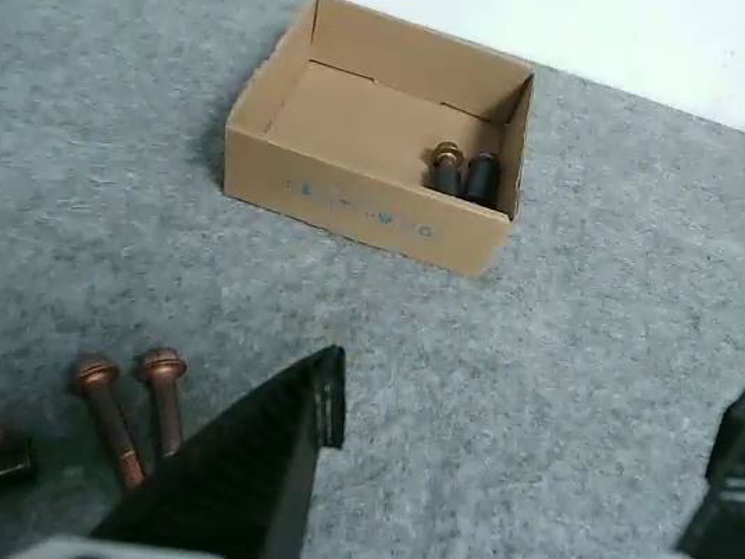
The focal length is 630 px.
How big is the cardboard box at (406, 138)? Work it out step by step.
Actual span ~ 15.2 cm
Edges: (246, 86), (519, 176)
Span in pixels = sqrt((519 - 246)**2 + (176 - 86)**2) = 287 px
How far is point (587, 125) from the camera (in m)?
0.450
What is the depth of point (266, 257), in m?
0.314
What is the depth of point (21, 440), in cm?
23.3
